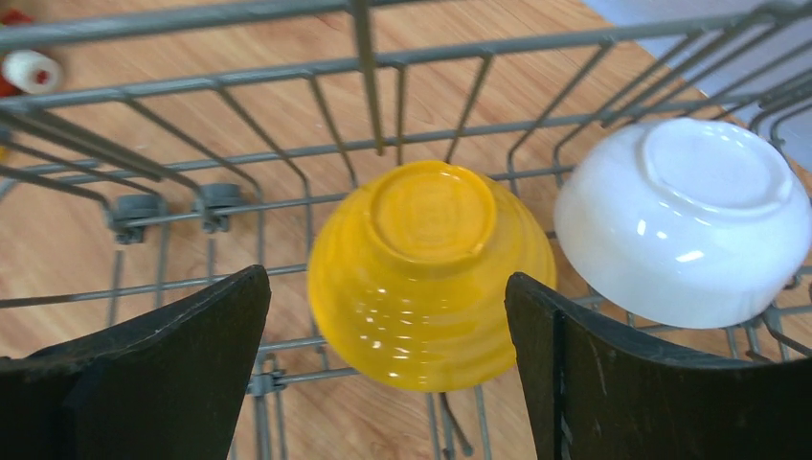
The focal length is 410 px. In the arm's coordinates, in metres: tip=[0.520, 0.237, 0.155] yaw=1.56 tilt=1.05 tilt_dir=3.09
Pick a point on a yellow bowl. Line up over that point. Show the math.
Yellow bowl: pixel (427, 239)
Where the gripper would land: (384, 280)
Error right in the image ≈ 0.017 m
Error up in the image ≈ 0.016 m
Image right, in the arm's axes = (cos(yaw), sin(yaw)) = (cos(1.56), sin(1.56)) = (0.011, 1.000)
Image up, in the arm's axes = (-sin(yaw), cos(yaw)) = (-1.000, 0.011)
Move = error right × image right + error up × image up = 0.017 × (0.011, 1.000) + 0.016 × (-1.000, 0.011) = (-0.016, 0.017) m
Goal = tip + move = (0.520, 0.237) + (-0.016, 0.017) = (0.504, 0.254) m
Distance to move = √((-0.016)² + 0.017²) = 0.023 m
Lined up before the move (within 0.02 m)? 0.023 ≥ 0.02, so no
